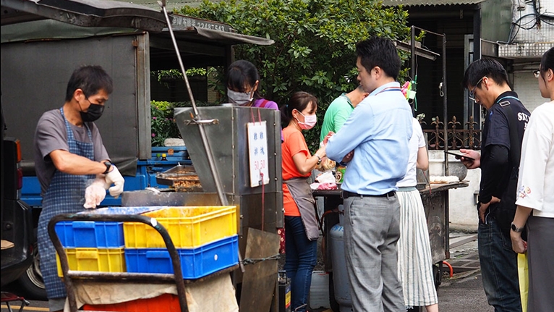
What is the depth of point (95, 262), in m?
4.250
